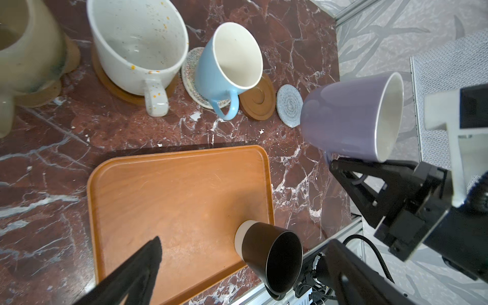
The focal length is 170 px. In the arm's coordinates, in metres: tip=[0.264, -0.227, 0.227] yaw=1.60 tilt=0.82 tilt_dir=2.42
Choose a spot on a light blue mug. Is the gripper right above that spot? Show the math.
Light blue mug: pixel (238, 73)
Where the gripper would land: (160, 198)
Offset right in the picture ~ 0.107 m
Offset up in the picture ~ 0.198 m
Picture right, in the arm's axes = (cos(yaw), sin(yaw)) = (cos(1.60), sin(1.60)) = (-0.029, 1.000)
Picture up, in the arm's axes = (-sin(yaw), cos(yaw)) = (-1.000, -0.029)
Move = offset right * picture right + offset up * picture up = 0.107 * (-0.029, 1.000) + 0.198 * (-1.000, -0.029) = (-0.201, 0.101) m
New position = tip + move = (0.264, -0.227) + (-0.201, 0.101) = (0.063, -0.126) m
Length of the move = sqrt((-0.201)**2 + 0.101**2) = 0.225 m
Lined up (within 0.02 m)? 0.225 >= 0.02, so no
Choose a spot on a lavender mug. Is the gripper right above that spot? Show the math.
Lavender mug: pixel (351, 111)
Where the gripper would land: (160, 198)
Offset right in the picture ~ 0.138 m
Offset up in the picture ~ 0.097 m
Picture right, in the arm's axes = (cos(yaw), sin(yaw)) = (cos(1.60), sin(1.60)) = (-0.029, 1.000)
Picture up, in the arm's axes = (-sin(yaw), cos(yaw)) = (-1.000, -0.029)
Move = offset right * picture right + offset up * picture up = 0.138 * (-0.029, 1.000) + 0.097 * (-1.000, -0.029) = (-0.101, 0.135) m
New position = tip + move = (0.264, -0.227) + (-0.101, 0.135) = (0.163, -0.092) m
Length of the move = sqrt((-0.101)**2 + 0.135**2) = 0.169 m
Lined up (within 0.02 m)? 0.169 >= 0.02, so no
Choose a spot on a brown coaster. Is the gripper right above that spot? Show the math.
Brown coaster: pixel (258, 98)
Where the gripper would land: (160, 198)
Offset right in the picture ~ 0.196 m
Offset up in the picture ~ 0.189 m
Picture right, in the arm's axes = (cos(yaw), sin(yaw)) = (cos(1.60), sin(1.60)) = (-0.029, 1.000)
Picture up, in the arm's axes = (-sin(yaw), cos(yaw)) = (-1.000, -0.029)
Move = offset right * picture right + offset up * picture up = 0.196 * (-0.029, 1.000) + 0.189 * (-1.000, -0.029) = (-0.195, 0.191) m
New position = tip + move = (0.264, -0.227) + (-0.195, 0.191) = (0.069, -0.036) m
Length of the move = sqrt((-0.195)**2 + 0.191**2) = 0.273 m
Lined up (within 0.02 m)? 0.273 >= 0.02, so no
